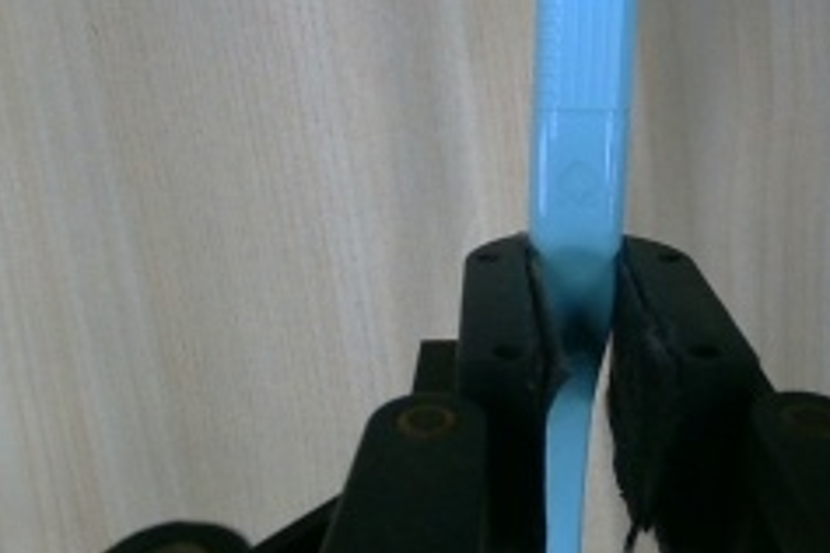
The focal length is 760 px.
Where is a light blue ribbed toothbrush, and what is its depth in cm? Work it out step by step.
Pixel: (579, 89)
Edge pixels: (528, 243), (619, 245)
Span in pixels = sqrt((619 - 528)**2 + (245 - 243)**2) = 91 px
Real span ~ 1.0 cm
Distance = focal length * real span / span in pixels = 760 * 1.0 / 91 = 8.4 cm
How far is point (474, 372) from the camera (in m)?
0.069
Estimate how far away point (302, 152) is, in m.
0.163
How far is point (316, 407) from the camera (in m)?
0.173
